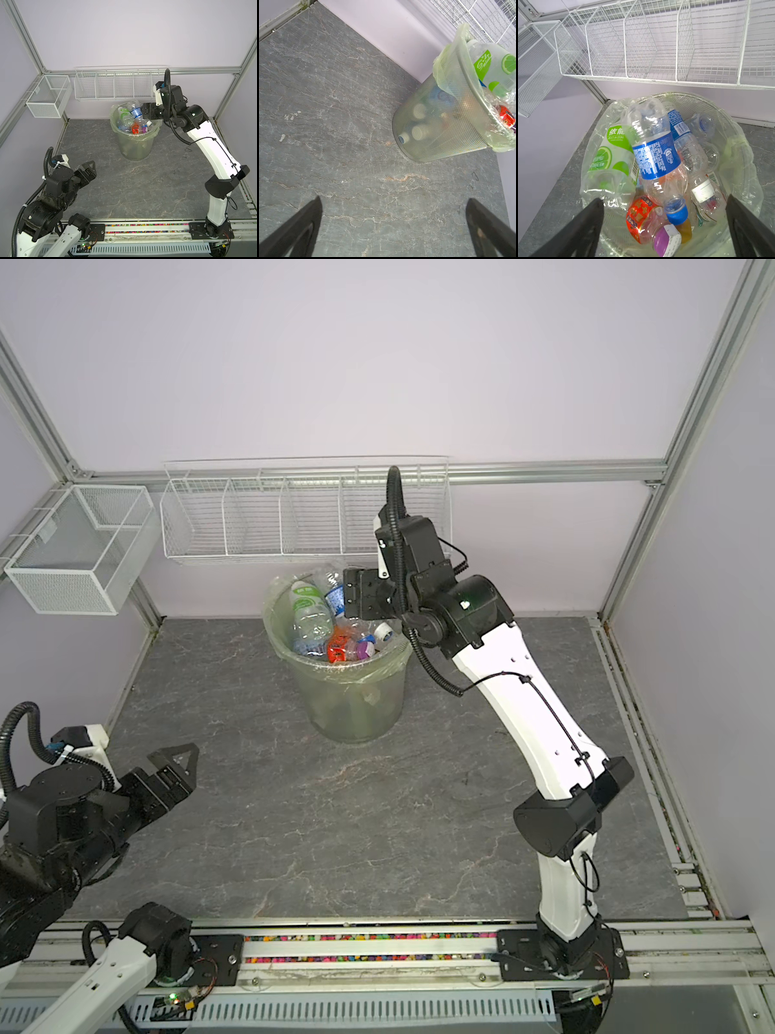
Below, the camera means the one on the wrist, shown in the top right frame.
1. Work out how far left or right the blue-labelled bottle seen at (655, 156) is from the claw. I need it in centimetres. No need to be exact. Write numbers in words.
one centimetre left
2. What's the forward offset of the blue-labelled bottle seen at (655, 156) from the fingertips along the tool axis in centimetres? No need to be exact. Write numbers in words.
nine centimetres
